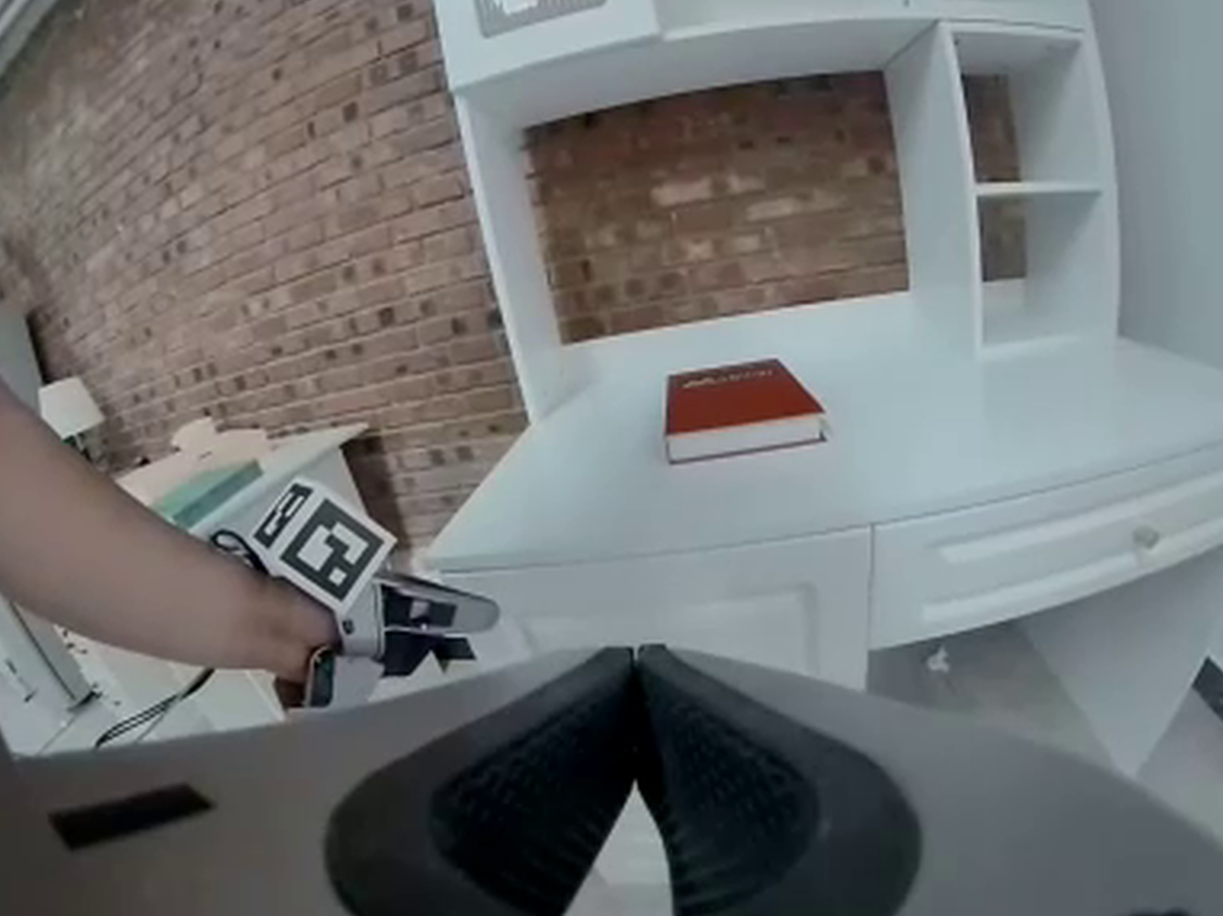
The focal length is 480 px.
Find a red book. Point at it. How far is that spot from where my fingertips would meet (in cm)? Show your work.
Where the fingertips would meet: pixel (606, 649), depth: about 10.7 cm
Red book: pixel (747, 405), depth: about 56.0 cm
Forward = object depth - fingertip depth = 56.0 - 10.7 = 45.3 cm
Right of the fingertips: about 13.7 cm
Down from the fingertips: about -7.2 cm
Total distance = sqrt(forward^2 + right^2 + down^2) = sqrt(45.3^2 + 13.7^2 + (-7.2)^2) = 47.9 cm
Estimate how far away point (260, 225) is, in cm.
97.7
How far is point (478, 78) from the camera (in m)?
0.570
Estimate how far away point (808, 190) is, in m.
0.878
